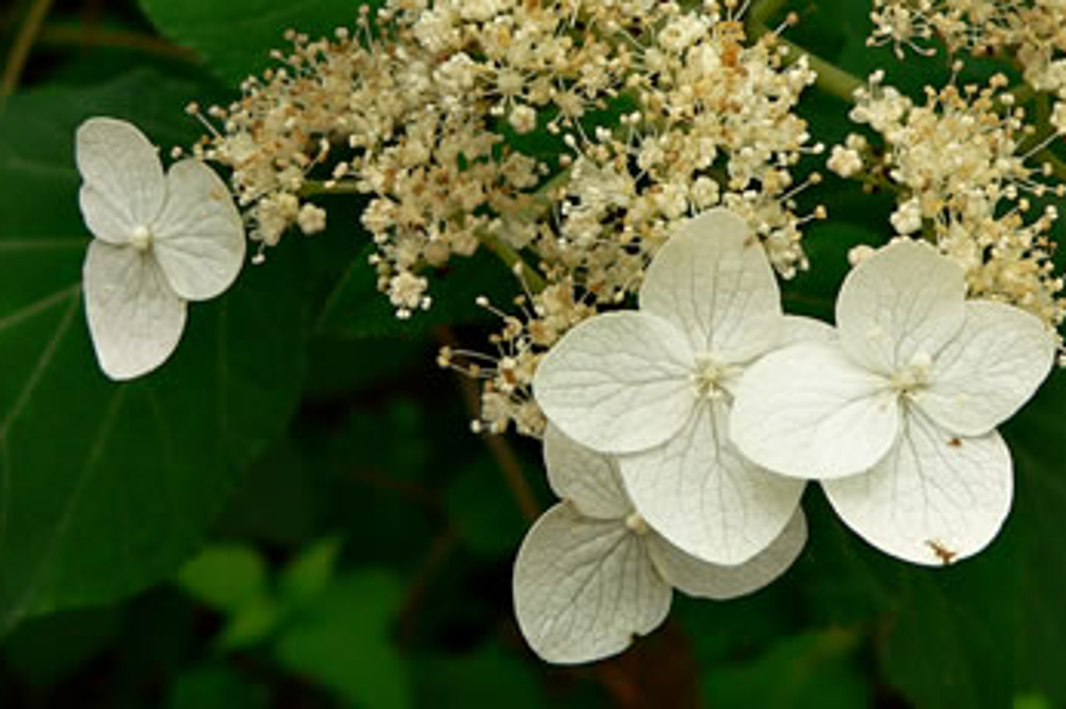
the white sterile floret at x=680, y=391 physical width (cm)	3
3D distance between the hydrangea flower cluster at x=698, y=78 and the flower petal at x=929, y=495 (cm)	5
